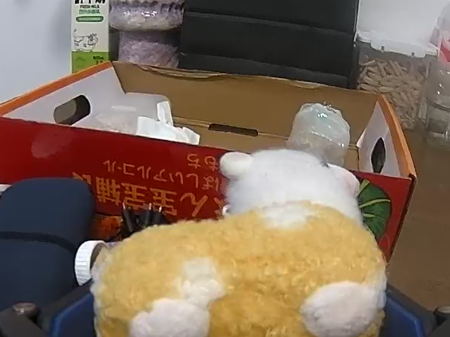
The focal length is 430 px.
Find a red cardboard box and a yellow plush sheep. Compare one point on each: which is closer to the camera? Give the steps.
Red cardboard box: at (180, 165), depth ≈ 28.5 cm
Yellow plush sheep: at (238, 280), depth ≈ 10.7 cm
Compare the depths: 10.7 < 28.5
Closer: yellow plush sheep
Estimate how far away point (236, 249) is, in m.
0.11
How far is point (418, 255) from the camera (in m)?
0.31
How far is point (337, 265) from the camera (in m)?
0.11
